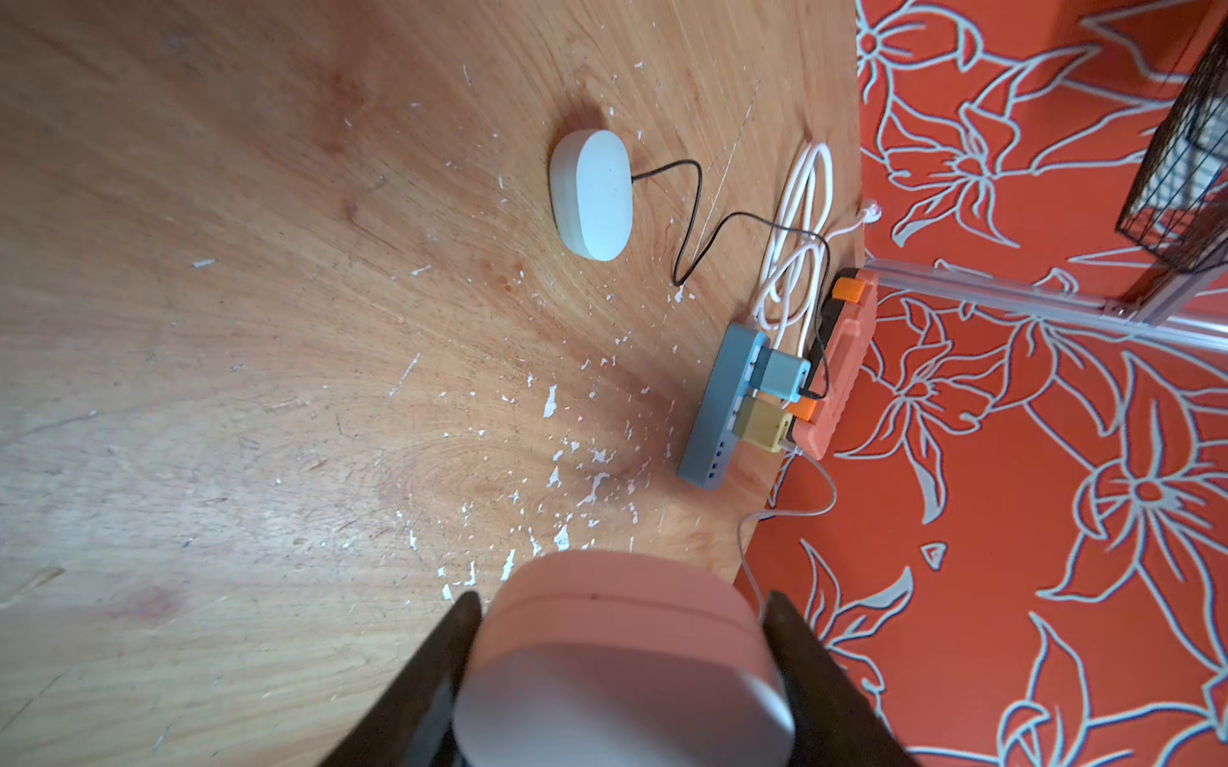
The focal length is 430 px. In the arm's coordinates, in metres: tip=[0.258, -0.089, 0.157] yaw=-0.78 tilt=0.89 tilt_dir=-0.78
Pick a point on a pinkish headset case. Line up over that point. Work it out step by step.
Pinkish headset case: at (619, 664)
Where the gripper would land: (350, 400)
Error right in the picture ≈ -0.018 m (as if seen from straight overhead; perspective puts the point's pixel right of the landing spot)
Error up in the picture ≈ 0.019 m (as if seen from straight overhead; perspective puts the point's pixel below the landing spot)
Picture right, in the arm's axes = (cos(yaw), sin(yaw)) = (cos(-0.78), sin(-0.78)) = (0.711, -0.703)
Picture up, in the arm's axes = (-sin(yaw), cos(yaw)) = (0.703, 0.711)
Move = error right * picture right + error up * picture up = -0.018 * (0.711, -0.703) + 0.019 * (0.703, 0.711) = (0.001, 0.026) m
Target = tip + move = (0.258, -0.089) + (0.001, 0.026) = (0.259, -0.063) m
Length of the move = sqrt(0.001^2 + 0.026^2) = 0.026 m
Lined up already (within 0.02 m)? 0.026 >= 0.02, so no
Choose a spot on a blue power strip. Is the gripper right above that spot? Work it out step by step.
Blue power strip: at (720, 411)
Where the gripper would land: (350, 400)
Error right in the picture ≈ 0.293 m
Error up in the picture ≈ -0.136 m
Picture right, in the arm's axes = (cos(yaw), sin(yaw)) = (cos(-0.78), sin(-0.78)) = (0.711, -0.703)
Picture up, in the arm's axes = (-sin(yaw), cos(yaw)) = (0.703, 0.711)
Move = error right * picture right + error up * picture up = 0.293 * (0.711, -0.703) + (-0.136) * (0.703, 0.711) = (0.113, -0.303) m
Target = tip + move = (0.258, -0.089) + (0.113, -0.303) = (0.371, -0.392) m
Length of the move = sqrt(0.113^2 + (-0.303)^2) = 0.323 m
Lined up (within 0.02 m)? 0.323 >= 0.02, so no
